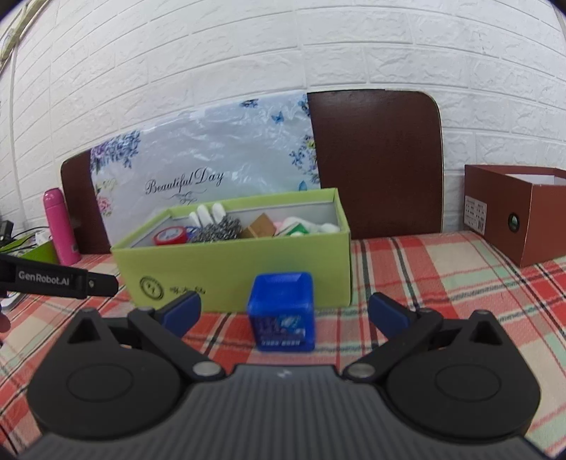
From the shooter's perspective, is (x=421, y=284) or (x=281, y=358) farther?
(x=421, y=284)

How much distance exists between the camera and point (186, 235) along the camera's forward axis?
32.1 centimetres

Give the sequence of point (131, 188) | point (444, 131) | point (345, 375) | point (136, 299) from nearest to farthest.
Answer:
point (345, 375), point (136, 299), point (444, 131), point (131, 188)

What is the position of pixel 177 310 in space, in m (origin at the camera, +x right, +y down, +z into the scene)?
(-0.045, 0.034, 0.100)

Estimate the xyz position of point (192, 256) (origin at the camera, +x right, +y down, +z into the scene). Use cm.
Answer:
(-9.4, 2.6, 25.7)

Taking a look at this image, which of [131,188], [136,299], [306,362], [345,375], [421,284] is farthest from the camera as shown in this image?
[131,188]

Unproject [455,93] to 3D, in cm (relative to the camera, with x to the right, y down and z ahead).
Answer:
(29.8, -23.9, 34.1)

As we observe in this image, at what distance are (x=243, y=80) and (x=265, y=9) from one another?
14.7cm

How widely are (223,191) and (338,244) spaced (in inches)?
10.52

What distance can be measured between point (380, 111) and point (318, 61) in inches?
5.17

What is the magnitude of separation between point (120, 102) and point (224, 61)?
0.824 ft

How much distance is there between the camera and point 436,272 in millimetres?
285

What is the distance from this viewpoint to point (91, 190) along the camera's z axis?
0.487 meters

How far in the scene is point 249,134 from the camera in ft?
1.317

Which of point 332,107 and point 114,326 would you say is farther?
point 332,107

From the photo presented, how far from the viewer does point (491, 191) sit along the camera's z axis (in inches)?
11.60

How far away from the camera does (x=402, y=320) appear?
9.1 centimetres

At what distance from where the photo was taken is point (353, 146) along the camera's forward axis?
0.384 metres

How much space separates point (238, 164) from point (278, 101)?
12.3cm

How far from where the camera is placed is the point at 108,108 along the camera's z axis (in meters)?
0.440

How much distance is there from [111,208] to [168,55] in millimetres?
345

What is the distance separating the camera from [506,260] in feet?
0.857

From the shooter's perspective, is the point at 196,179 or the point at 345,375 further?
the point at 196,179
